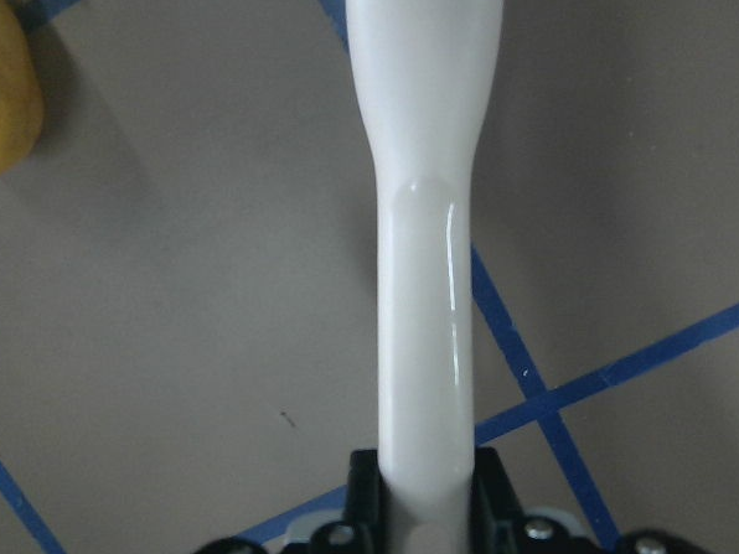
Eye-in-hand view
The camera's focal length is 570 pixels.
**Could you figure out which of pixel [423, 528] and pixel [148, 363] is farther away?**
That's pixel [148, 363].

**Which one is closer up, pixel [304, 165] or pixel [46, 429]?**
Pixel [304, 165] is closer.

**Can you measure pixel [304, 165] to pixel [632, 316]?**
It's about 14.8 cm.

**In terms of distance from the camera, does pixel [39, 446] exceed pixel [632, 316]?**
Yep.

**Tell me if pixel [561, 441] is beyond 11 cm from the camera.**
Yep.

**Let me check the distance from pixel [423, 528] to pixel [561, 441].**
About 12.8 cm.

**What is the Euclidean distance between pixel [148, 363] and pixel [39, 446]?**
Roughly 7.0 cm.

